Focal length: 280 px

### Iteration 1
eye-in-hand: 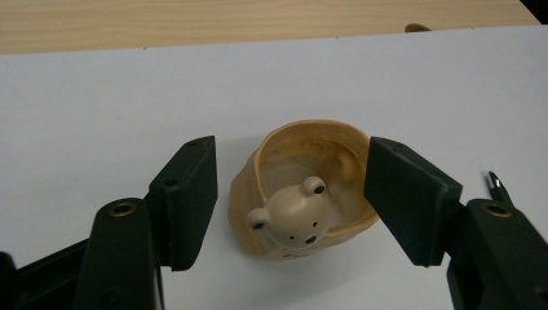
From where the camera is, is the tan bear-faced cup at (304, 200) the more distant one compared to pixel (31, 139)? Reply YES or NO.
NO
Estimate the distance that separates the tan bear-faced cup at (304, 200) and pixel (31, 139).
217 mm
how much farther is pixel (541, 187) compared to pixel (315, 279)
75 mm

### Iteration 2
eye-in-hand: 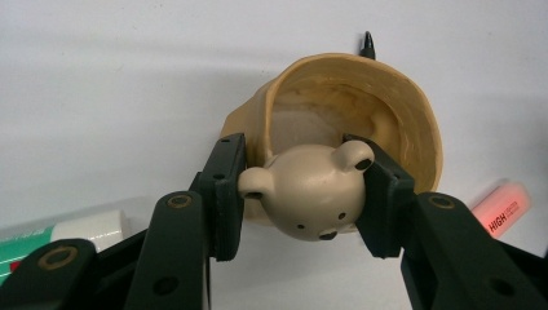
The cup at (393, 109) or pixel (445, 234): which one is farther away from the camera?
the cup at (393, 109)

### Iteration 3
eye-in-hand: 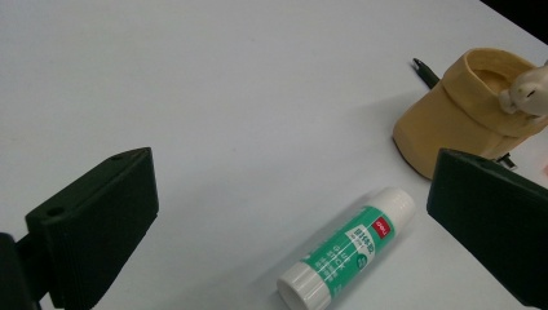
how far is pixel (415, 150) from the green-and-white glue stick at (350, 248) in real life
108 mm
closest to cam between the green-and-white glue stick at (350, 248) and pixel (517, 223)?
pixel (517, 223)
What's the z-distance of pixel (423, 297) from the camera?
165 mm

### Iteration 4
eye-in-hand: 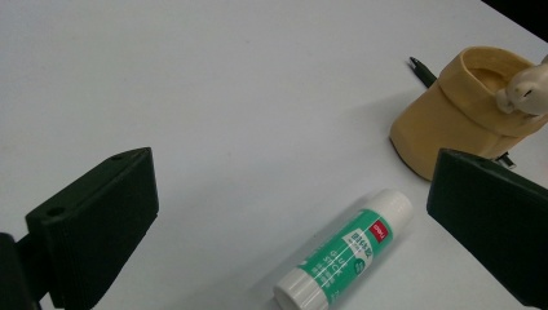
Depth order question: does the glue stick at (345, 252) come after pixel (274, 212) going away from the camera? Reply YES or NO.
NO
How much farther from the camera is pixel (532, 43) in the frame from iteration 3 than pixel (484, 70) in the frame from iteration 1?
99 mm

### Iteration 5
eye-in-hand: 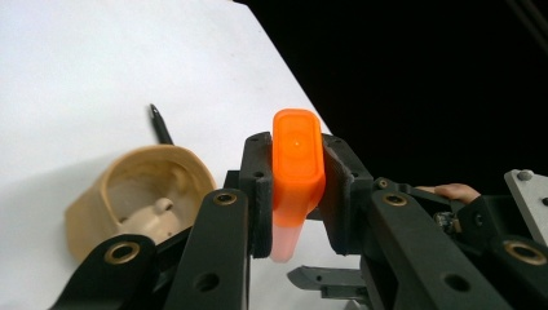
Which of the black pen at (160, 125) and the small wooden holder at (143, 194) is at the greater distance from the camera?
the black pen

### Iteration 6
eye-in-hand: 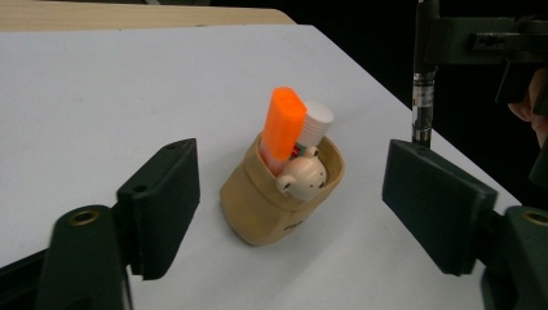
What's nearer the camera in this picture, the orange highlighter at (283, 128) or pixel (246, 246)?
the orange highlighter at (283, 128)
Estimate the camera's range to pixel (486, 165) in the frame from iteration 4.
78 mm
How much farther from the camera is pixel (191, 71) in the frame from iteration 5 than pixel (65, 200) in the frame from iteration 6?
156 mm
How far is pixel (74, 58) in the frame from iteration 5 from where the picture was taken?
264 mm
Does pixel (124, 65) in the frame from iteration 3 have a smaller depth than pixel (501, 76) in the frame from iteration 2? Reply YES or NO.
YES
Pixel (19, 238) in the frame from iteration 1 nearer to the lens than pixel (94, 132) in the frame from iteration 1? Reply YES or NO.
YES
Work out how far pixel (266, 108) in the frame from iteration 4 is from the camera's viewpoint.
231 mm
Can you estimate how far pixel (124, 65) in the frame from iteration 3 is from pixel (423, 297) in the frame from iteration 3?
269 mm
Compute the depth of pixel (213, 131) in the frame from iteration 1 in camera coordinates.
234 mm
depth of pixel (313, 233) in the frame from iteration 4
175 mm
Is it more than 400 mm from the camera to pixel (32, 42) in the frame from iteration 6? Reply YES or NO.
NO
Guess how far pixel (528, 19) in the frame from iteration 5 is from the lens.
683 mm
